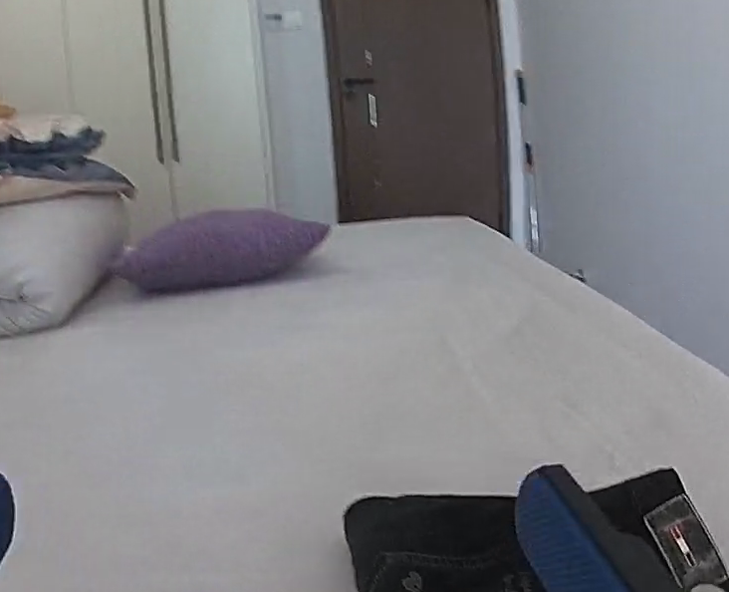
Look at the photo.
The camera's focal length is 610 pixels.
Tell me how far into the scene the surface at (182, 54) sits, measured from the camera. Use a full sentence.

The distance from the camera to the surface at (182, 54) is 240.2cm.

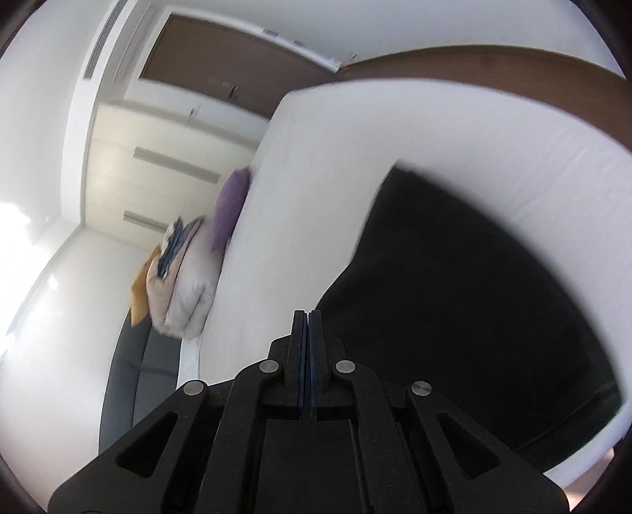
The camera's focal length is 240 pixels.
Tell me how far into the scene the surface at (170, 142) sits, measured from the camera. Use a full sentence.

The distance from the camera to the surface at (170, 142) is 204.8cm.

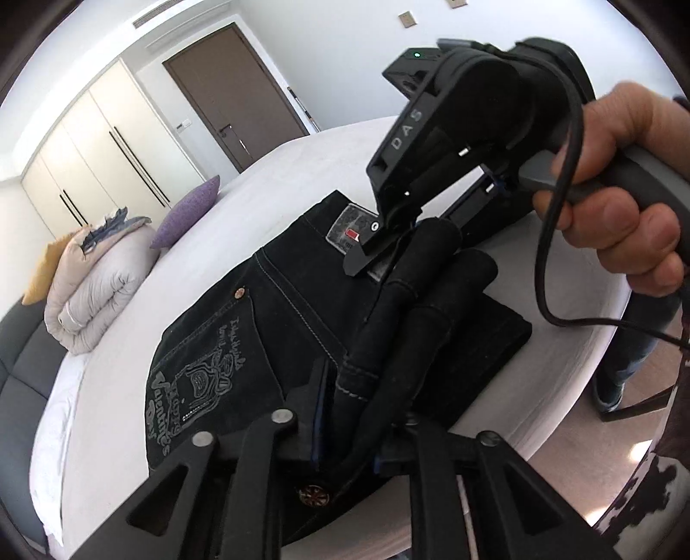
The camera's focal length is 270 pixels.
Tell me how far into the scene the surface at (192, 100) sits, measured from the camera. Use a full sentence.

The distance from the camera to the surface at (192, 100) is 200.8cm.

